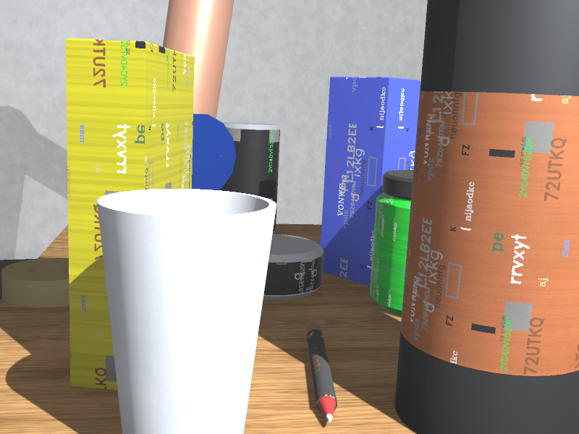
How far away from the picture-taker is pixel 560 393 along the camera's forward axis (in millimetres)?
273

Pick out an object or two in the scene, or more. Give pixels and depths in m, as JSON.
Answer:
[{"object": "pen", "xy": [320, 372], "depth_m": 0.334}]

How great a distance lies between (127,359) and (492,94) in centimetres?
17.5

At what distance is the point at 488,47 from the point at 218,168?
342mm

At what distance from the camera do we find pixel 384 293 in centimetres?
46.4

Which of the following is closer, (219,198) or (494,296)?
(494,296)

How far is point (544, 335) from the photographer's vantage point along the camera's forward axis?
265mm

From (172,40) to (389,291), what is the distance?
0.28m

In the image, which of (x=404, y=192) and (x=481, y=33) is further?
(x=404, y=192)

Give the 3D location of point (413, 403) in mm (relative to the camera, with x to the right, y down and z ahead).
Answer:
(57, 86, 297)

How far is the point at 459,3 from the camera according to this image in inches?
10.24

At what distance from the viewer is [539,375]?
26.8 cm

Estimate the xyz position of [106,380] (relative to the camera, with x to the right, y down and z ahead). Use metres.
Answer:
(-0.092, 0.082, 0.323)

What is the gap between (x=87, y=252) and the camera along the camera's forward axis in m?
0.31

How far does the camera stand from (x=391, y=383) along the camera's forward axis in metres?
0.35

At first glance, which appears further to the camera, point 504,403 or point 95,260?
point 95,260

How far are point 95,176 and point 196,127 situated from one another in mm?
246

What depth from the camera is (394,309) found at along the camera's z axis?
0.46 metres
